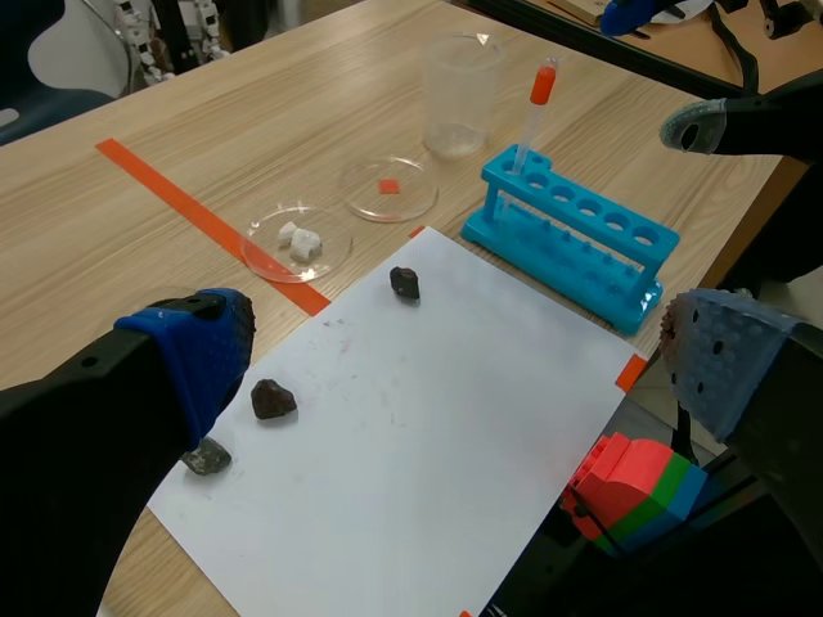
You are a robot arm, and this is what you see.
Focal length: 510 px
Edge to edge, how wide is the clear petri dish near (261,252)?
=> Approx. 0.092 m
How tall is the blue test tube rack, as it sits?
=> Approx. 0.074 m
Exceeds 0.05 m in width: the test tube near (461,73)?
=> Yes
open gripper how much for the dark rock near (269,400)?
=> Approx. 0.024 m
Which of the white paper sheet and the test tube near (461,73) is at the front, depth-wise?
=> The white paper sheet
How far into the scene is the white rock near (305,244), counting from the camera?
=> Approx. 0.413 m
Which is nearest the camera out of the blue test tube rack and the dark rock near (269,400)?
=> The dark rock
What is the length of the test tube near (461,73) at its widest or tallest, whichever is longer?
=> Approx. 0.116 m
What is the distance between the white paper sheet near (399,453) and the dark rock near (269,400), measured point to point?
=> Approx. 0.088 m
